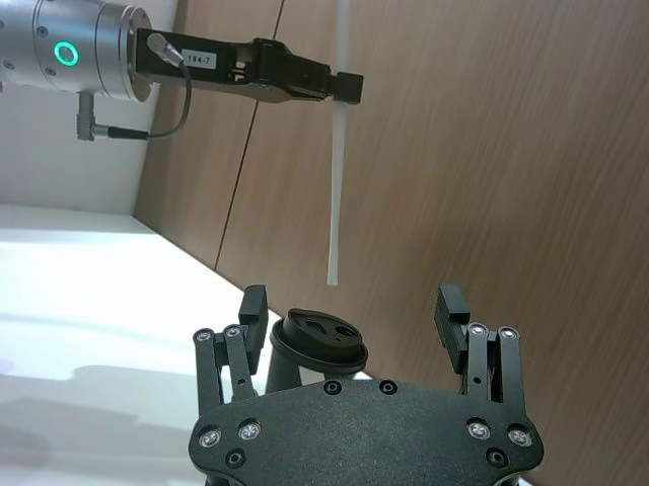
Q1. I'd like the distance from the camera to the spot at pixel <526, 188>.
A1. 41.7 cm.

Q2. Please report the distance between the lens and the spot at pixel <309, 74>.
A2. 25.7 cm.

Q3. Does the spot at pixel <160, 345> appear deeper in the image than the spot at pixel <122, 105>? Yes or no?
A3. No.

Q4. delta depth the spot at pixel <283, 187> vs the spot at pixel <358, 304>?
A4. 12.8 cm.

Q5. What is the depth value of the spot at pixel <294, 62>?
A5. 24.7 cm.

